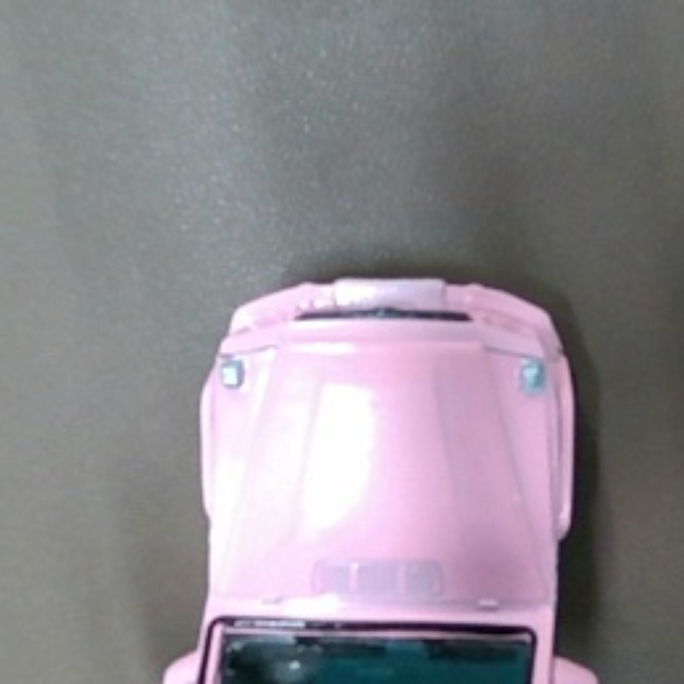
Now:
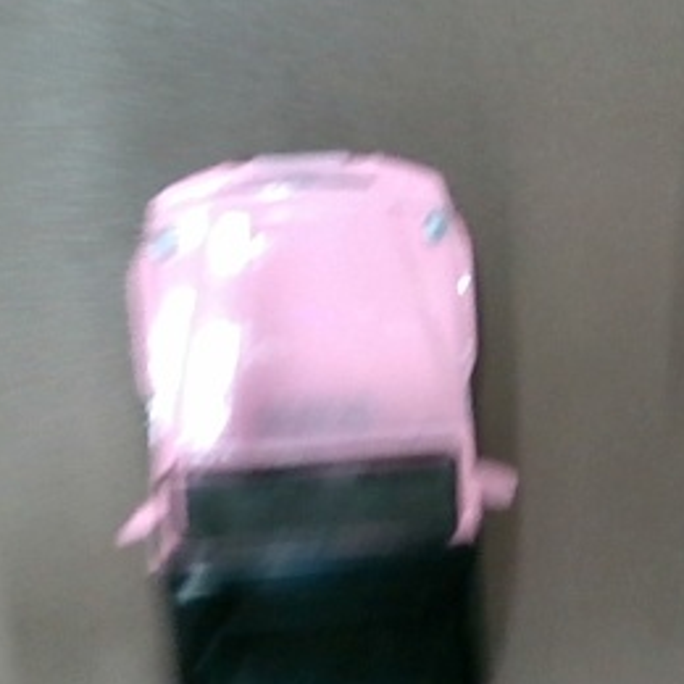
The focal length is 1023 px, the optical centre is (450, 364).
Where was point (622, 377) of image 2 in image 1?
out of view
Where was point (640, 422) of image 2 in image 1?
out of view
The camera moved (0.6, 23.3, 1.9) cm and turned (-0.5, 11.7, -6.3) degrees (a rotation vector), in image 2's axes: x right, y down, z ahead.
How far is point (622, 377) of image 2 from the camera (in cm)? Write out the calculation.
Same point in image 1: out of view, so can't triangulate
Depth ≈ 19.1 cm
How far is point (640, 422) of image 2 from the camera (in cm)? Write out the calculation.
Same point in image 1: out of view, so can't triangulate
Depth ≈ 19.3 cm
